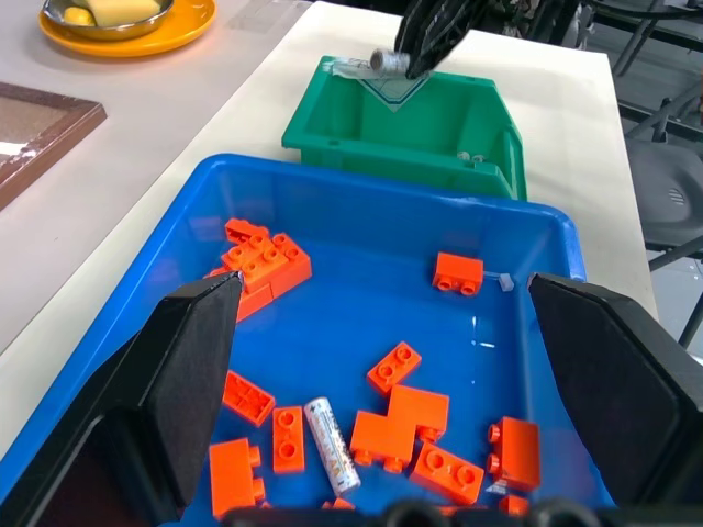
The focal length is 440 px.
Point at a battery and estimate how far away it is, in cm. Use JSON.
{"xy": [331, 444], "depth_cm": 20.7}
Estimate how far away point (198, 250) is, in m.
0.26
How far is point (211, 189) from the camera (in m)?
0.27
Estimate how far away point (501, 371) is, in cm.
24.5
